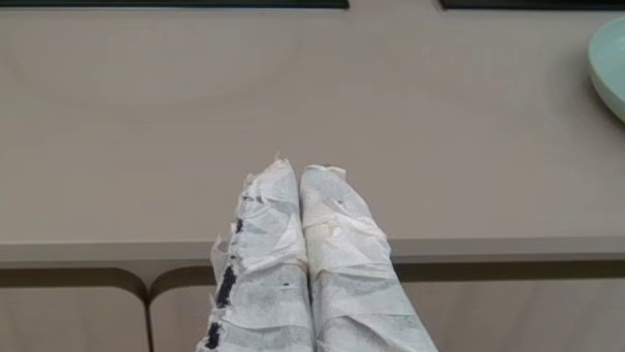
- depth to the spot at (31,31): 0.49 metres.
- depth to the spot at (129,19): 0.52 metres.
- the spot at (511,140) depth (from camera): 0.46 metres.
